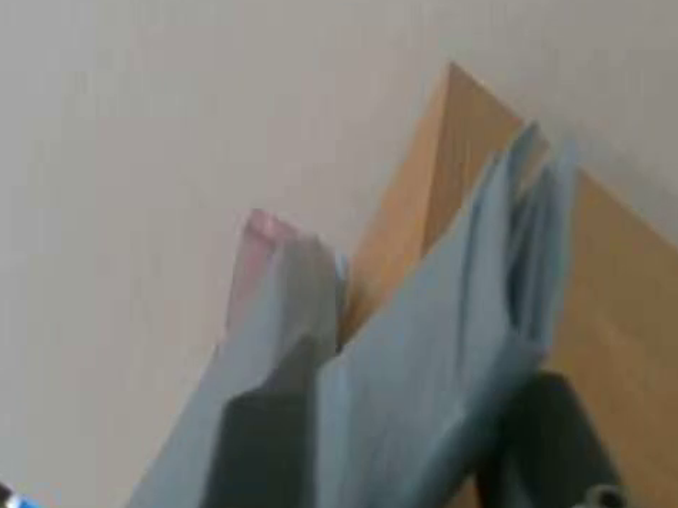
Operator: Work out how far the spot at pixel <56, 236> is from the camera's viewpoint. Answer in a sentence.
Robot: From the viewpoint of this photo, the spot at pixel <56, 236> is 475 millimetres away.
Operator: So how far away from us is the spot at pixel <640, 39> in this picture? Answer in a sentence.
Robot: From the viewpoint of this photo, the spot at pixel <640, 39> is 374 millimetres away.
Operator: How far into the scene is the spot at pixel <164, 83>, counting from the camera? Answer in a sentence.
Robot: The spot at pixel <164, 83> has a depth from the camera of 427 millimetres.
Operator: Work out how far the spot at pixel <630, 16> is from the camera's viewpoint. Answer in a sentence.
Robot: The camera is separated from the spot at pixel <630, 16> by 371 millimetres.
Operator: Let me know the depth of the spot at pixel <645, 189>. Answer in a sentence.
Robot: Relative to the camera, the spot at pixel <645, 189> sits at a depth of 397 millimetres.
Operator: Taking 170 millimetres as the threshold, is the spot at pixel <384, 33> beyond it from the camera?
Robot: yes
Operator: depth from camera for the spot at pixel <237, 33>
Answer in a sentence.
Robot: From where the picture was taken, the spot at pixel <237, 33> is about 409 millimetres away.
